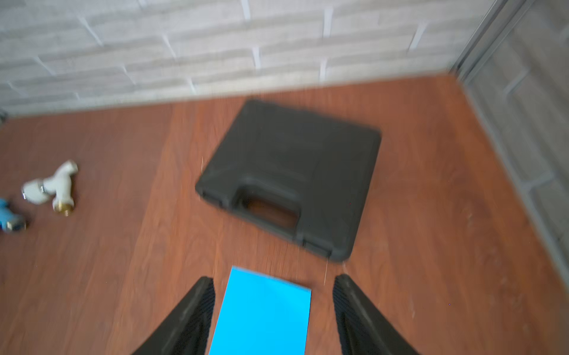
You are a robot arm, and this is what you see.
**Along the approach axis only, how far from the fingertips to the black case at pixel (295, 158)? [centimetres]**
20.6 cm.

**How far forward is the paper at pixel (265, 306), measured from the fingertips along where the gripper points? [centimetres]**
10.6 cm.

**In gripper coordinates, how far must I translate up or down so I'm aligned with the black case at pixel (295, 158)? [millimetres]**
Down: 21 mm.

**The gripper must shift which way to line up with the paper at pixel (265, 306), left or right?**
Left.

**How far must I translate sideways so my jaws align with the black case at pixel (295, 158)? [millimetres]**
Right: 26 mm.

